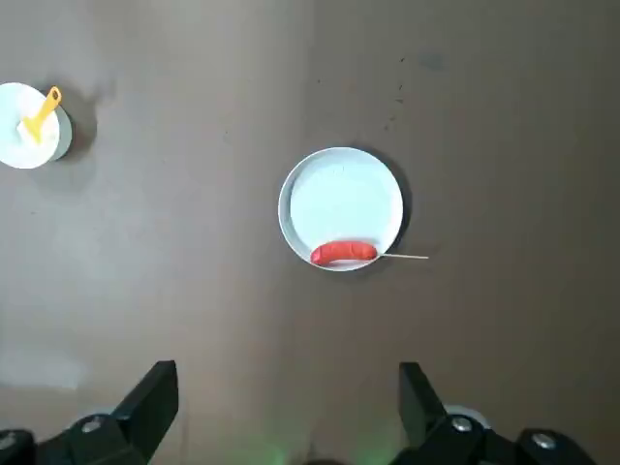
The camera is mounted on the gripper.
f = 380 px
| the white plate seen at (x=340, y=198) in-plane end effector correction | Right: 5.1 cm, up: 6.1 cm. |
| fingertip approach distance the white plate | 41.9 cm. |
